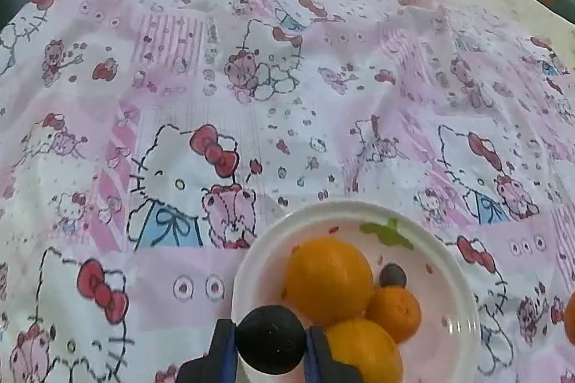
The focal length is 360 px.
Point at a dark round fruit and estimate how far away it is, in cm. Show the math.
Position in the image: (271, 339)
Endpoints: (246, 314), (297, 366)
Size in pixels = √((297 − 246)² + (366 − 314)²) = 73 px
Actual size ≈ 2.4 cm
Depth = focal length × actual size / size in pixels = 360 × 2.4 / 73 = 11.8 cm
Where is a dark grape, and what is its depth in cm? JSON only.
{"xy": [393, 274], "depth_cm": 27.6}
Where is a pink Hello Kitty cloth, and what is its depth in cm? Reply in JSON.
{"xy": [209, 116], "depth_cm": 33.0}
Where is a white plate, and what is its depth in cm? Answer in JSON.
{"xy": [453, 377], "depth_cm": 23.4}
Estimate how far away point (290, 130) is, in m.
0.322
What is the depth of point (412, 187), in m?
0.328
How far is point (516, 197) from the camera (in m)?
0.339
